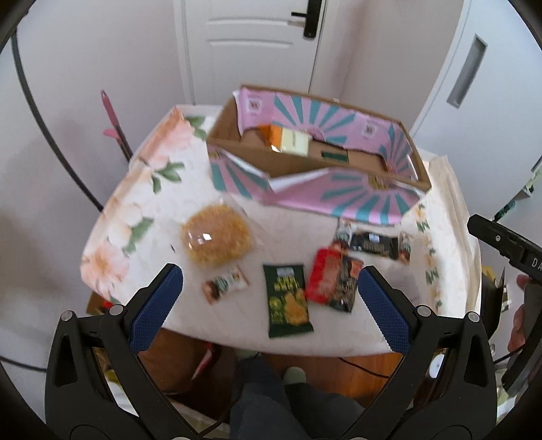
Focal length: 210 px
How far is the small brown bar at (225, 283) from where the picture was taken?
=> Roughly 9.4 inches.
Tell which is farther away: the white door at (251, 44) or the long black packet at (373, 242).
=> The white door is more distant.
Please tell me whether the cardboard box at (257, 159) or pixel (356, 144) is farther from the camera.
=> It would be pixel (356, 144).
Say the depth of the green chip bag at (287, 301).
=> It's about 9.0 inches away.
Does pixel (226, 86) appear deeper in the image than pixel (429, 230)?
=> yes
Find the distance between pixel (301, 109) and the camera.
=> Maybe 13.6 inches.
